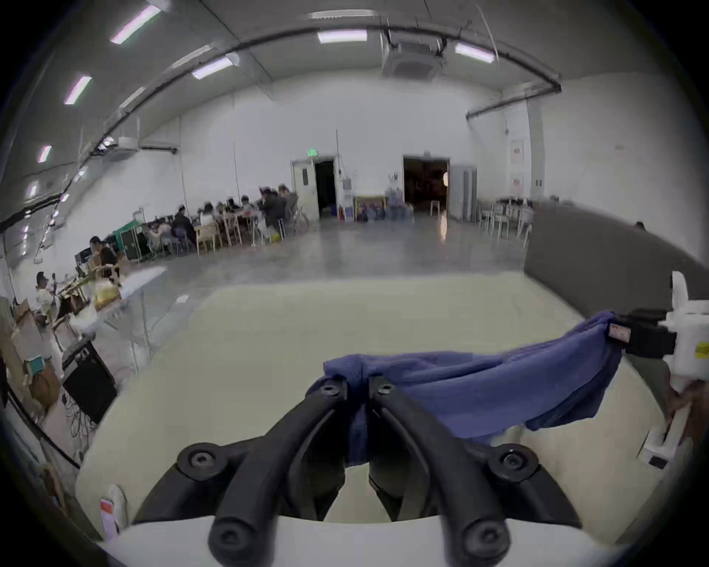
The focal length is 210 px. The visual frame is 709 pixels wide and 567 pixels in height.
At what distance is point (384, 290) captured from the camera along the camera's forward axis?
1.004 metres

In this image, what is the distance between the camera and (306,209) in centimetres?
642.7

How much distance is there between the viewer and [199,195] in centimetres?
577.2

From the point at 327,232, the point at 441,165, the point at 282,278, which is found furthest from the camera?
the point at 441,165

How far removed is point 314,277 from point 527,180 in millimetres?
7514

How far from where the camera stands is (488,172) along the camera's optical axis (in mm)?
5851

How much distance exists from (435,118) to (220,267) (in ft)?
24.278

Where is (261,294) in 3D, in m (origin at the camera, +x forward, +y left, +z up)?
(1.029, 0.488, -0.055)

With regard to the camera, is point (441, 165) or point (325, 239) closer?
point (325, 239)

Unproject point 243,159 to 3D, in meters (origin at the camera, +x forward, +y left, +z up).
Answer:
(5.474, 3.639, 4.081)

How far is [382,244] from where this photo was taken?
3725mm

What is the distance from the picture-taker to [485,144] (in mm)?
5410

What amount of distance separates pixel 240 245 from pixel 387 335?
15.694 feet

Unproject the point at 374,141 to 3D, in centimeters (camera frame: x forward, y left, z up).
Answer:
(551.8, -62.2, 441.2)

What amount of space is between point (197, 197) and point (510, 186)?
1143.1 centimetres

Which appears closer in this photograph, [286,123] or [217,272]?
[217,272]

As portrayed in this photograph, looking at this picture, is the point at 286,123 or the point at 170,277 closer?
the point at 170,277

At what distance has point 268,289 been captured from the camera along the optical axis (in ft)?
3.531

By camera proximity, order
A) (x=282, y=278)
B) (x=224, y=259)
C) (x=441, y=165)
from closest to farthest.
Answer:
1. (x=282, y=278)
2. (x=224, y=259)
3. (x=441, y=165)

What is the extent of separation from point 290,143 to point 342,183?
2.185 metres

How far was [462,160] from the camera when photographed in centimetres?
572.1

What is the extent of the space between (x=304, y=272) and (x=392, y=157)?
5185 millimetres

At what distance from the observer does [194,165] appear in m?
5.280
